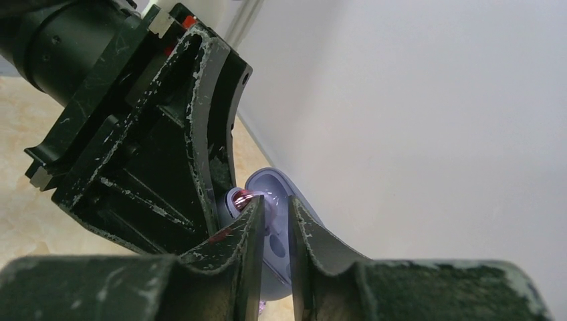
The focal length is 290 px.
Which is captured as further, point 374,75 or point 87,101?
point 374,75

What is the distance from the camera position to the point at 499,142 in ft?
1.48

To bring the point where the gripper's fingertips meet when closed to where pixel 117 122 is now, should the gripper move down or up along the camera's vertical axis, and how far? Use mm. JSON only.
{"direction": "up", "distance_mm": 36}

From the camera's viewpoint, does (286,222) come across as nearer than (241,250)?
No

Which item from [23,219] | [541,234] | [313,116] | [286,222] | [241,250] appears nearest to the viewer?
[241,250]

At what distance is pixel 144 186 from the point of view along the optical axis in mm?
133

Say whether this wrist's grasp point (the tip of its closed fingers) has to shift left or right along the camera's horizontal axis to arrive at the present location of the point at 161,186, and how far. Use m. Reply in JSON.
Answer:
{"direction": "left", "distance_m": 0.052}

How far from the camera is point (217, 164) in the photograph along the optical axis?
169 mm

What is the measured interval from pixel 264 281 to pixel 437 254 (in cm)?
50.1

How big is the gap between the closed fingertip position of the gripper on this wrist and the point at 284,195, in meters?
0.01

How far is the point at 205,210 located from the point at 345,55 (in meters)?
0.54

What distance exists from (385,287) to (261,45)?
74.9cm

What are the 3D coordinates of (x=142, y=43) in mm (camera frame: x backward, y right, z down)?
(-110, -54, -46)

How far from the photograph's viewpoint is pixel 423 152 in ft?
1.71

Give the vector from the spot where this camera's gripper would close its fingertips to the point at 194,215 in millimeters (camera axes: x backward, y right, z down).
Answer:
(13, -38, 4)

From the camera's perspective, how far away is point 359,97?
582 millimetres

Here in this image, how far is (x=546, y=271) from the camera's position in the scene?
0.44 metres

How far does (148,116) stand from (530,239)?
564mm

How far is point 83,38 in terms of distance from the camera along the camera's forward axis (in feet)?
0.40

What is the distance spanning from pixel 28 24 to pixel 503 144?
55.8cm

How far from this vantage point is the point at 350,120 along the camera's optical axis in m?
0.60

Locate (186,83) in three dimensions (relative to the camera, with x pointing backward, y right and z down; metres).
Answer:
(-0.121, -0.041, -0.033)

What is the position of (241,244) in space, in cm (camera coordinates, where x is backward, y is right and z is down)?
(-8.5, -1.3, 2.4)

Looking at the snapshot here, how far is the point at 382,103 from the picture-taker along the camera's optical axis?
0.56 metres

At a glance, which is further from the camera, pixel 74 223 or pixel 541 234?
pixel 541 234

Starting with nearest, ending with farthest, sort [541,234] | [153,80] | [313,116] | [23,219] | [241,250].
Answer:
[241,250] < [153,80] < [23,219] < [541,234] < [313,116]

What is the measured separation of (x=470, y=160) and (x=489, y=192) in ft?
0.19
